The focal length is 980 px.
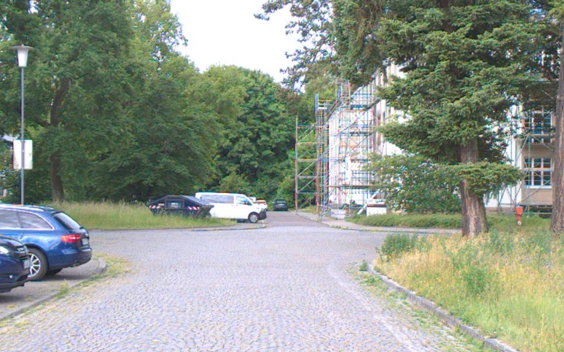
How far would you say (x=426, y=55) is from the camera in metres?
27.2

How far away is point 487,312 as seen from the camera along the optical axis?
1241 centimetres

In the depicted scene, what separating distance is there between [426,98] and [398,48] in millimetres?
1590

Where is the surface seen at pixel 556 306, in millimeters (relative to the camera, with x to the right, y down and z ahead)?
(3150, 1429, 11225)

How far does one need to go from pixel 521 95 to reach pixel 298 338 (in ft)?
77.2

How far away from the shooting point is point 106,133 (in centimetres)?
6903

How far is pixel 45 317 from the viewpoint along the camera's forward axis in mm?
13894

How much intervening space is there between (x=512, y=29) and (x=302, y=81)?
8.53 metres

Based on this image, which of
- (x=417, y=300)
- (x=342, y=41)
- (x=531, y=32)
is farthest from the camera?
(x=342, y=41)

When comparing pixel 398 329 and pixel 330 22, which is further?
pixel 330 22

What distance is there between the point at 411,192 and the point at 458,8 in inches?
1151

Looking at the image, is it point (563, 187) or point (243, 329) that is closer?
point (243, 329)

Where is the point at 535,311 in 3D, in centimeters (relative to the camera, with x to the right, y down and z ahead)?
(293, 149, 1127)

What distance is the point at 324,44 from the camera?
30.7 meters

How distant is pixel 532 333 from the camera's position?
35.1 ft

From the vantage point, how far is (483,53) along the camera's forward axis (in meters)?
26.3

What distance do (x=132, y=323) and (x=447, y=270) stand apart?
745 centimetres

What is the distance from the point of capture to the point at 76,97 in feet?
218

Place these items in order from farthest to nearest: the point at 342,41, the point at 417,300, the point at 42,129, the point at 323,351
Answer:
1. the point at 42,129
2. the point at 342,41
3. the point at 417,300
4. the point at 323,351

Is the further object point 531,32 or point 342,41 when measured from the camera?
point 342,41

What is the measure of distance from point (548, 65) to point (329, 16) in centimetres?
752

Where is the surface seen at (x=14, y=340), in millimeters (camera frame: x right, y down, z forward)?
(-3074, 1804, 11180)

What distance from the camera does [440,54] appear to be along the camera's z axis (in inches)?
1032
